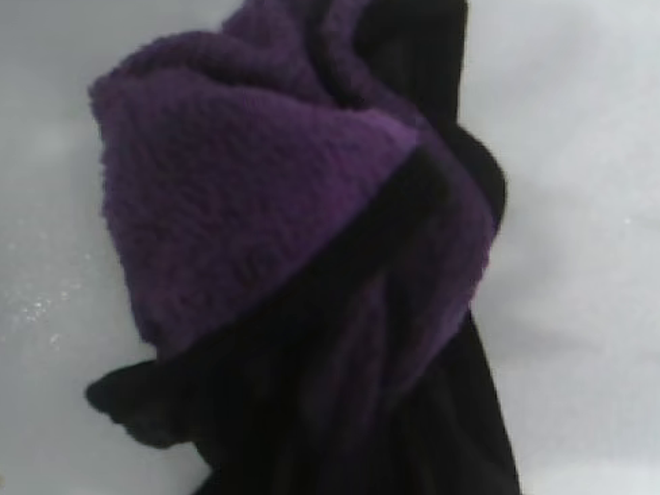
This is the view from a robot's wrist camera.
1. From where this photo was taken, how far away is the spot at pixel (277, 418)? (Unit: centimeters) Number only.
9.9
2. From this vantage point, how far off is the spot at pixel (652, 72)? (Unit: centimeters) Number only.
11.6
3. Estimate the real-world distance between the spot at pixel (652, 72) and the spot at pixel (570, 321). (Unit: centimeters) Number only.
4.5
4. So how far away from us is the spot at pixel (521, 113) in this picture? (Unit: centimeters) Number only.
12.0
